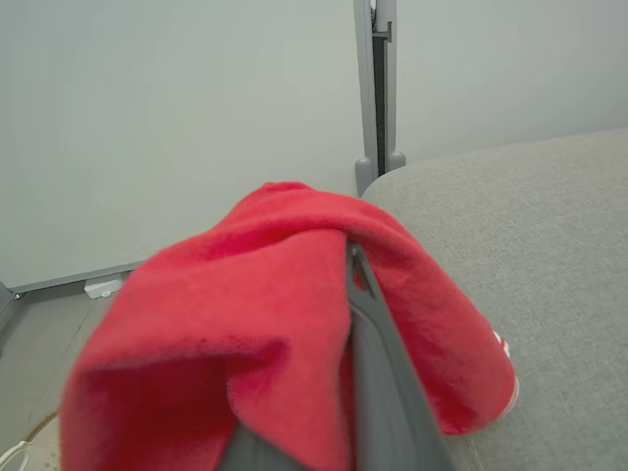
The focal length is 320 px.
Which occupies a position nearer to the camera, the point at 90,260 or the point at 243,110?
the point at 243,110

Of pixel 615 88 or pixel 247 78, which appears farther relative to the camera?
pixel 615 88

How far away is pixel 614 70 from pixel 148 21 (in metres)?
0.954

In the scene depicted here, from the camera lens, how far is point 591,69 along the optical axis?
24.92 inches

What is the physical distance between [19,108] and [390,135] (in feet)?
2.320

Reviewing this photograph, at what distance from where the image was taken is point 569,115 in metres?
0.698

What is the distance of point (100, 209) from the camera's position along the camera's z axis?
73.0 centimetres

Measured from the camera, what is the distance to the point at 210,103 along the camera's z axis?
0.619 m

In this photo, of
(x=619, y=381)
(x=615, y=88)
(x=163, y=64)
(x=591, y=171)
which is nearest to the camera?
(x=619, y=381)

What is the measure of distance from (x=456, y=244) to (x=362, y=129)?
45.5 cm

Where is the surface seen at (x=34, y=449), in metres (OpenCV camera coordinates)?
(-0.373, 0.286, 0.430)

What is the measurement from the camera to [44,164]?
2.148 feet

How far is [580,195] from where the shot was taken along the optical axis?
0.300 m

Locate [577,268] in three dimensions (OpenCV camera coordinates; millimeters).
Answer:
(211, 27, 235)

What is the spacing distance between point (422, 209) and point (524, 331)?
0.174m

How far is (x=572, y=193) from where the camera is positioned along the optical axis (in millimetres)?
307

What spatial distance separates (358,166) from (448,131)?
21.9 centimetres

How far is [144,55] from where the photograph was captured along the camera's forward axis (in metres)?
0.559

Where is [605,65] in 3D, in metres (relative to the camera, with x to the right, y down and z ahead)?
(0.643, -0.379, 0.629)

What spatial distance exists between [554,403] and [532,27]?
2.325 ft

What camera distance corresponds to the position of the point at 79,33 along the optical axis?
1.736ft

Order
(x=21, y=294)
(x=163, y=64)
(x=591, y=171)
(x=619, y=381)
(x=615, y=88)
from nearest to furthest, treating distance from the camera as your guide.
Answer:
(x=619, y=381)
(x=591, y=171)
(x=163, y=64)
(x=615, y=88)
(x=21, y=294)

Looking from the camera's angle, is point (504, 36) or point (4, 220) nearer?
point (504, 36)
